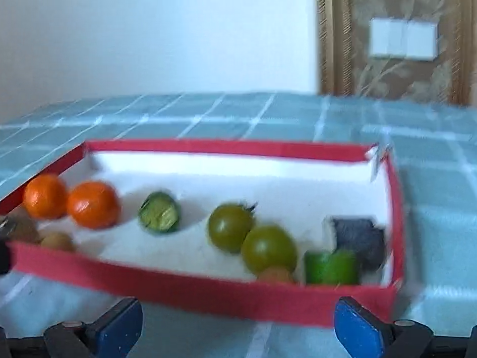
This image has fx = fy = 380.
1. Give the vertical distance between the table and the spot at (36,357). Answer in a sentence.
Its height is 9.1 cm.
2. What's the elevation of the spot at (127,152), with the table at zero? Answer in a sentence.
Its height is 2.1 cm.
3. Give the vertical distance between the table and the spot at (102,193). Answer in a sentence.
It's 3.2 cm up.
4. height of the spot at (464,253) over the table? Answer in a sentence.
Its height is 0.0 cm.
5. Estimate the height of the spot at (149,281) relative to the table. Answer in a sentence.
It's 2.3 cm up.
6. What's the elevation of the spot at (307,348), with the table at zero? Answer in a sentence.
It's 0.0 cm up.
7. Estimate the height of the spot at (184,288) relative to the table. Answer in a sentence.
It's 2.3 cm up.
